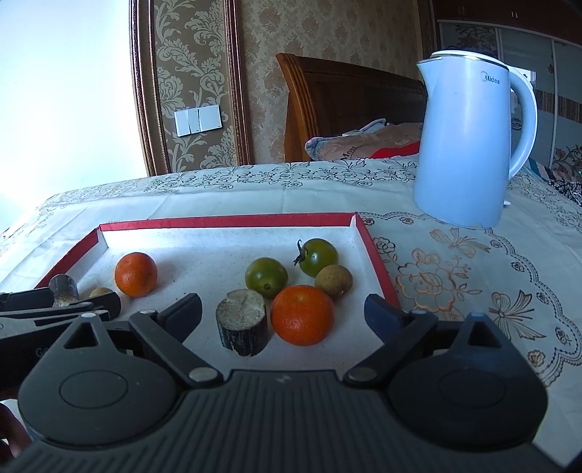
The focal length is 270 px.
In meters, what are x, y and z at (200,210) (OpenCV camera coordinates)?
(-0.120, -0.030, 0.390)

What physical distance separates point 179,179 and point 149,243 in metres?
0.285

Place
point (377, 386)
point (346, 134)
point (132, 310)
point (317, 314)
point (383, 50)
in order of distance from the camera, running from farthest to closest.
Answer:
1. point (383, 50)
2. point (346, 134)
3. point (132, 310)
4. point (317, 314)
5. point (377, 386)

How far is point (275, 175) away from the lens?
1.670ft

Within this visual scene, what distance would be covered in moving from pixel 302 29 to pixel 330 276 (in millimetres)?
1342

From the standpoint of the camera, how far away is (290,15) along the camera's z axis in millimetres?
992

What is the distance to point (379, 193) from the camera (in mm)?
404

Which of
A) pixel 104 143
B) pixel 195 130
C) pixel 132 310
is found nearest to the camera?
pixel 132 310

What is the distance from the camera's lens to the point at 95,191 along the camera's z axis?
1.829ft

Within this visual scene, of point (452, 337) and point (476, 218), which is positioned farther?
point (476, 218)

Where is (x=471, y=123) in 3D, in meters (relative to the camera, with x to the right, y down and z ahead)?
(0.236, -0.132, 0.256)

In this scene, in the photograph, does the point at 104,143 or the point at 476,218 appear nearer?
the point at 476,218

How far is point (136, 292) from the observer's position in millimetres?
215

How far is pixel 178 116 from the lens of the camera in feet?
2.663

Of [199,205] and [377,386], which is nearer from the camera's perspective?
[377,386]

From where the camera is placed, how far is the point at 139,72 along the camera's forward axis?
658 millimetres

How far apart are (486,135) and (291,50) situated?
3.674ft

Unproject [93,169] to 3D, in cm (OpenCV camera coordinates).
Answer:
(-62.5, -20.1, 72.8)

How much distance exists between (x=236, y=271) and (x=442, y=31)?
385.7 centimetres

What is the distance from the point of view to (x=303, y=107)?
107.0 cm

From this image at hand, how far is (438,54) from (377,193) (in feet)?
0.773

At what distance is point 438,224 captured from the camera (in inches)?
12.03

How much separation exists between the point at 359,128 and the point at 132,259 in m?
1.403
